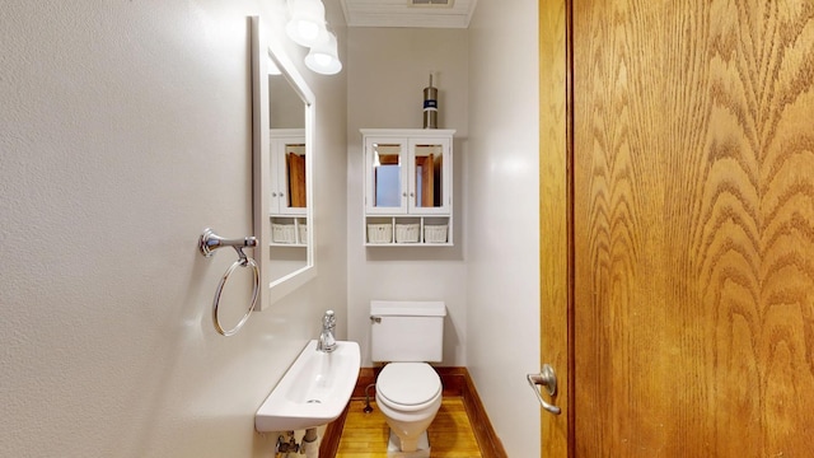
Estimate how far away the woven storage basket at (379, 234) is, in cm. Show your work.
Edges: (366, 233), (392, 233)
Actual span ≈ 17.6 cm
Span in the image = 392 − 366 = 26 px
Focal length ≈ 310 px
Depth = focal length × actual span / span in the image = 310 × 17.6 / 26 = 209.8 cm
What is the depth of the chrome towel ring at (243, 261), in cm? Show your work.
Edges: (210, 228), (219, 334)
Actual span ≈ 22.6 cm
Span in the image = √((219 − 210)² + (334 − 228)²) = 106 px
Depth = focal length × actual span / span in the image = 310 × 22.6 / 106 = 66.1 cm
